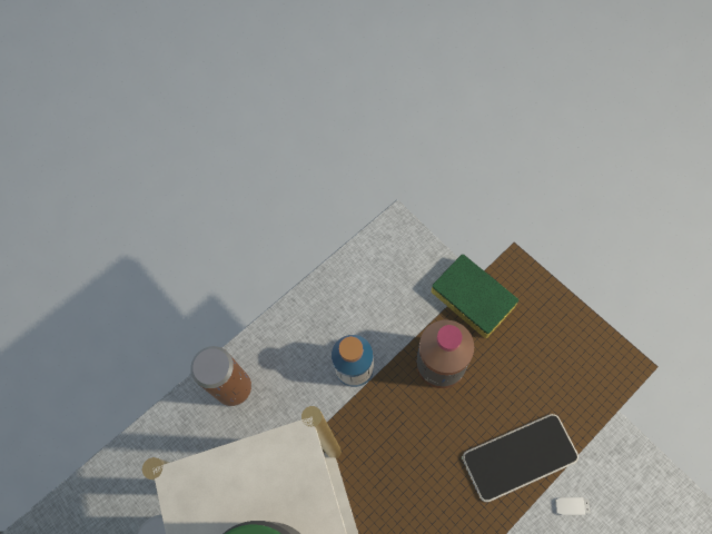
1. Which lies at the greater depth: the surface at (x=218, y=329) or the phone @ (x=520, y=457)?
surface at (x=218, y=329)
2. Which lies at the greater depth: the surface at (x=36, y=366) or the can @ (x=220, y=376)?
surface at (x=36, y=366)
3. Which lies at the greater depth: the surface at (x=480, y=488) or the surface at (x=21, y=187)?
surface at (x=21, y=187)
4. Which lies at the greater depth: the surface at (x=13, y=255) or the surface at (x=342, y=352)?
surface at (x=13, y=255)
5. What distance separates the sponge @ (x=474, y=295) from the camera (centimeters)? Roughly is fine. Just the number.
98
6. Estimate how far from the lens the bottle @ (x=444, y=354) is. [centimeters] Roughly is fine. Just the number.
86
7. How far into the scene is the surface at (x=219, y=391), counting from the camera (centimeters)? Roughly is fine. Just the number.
87
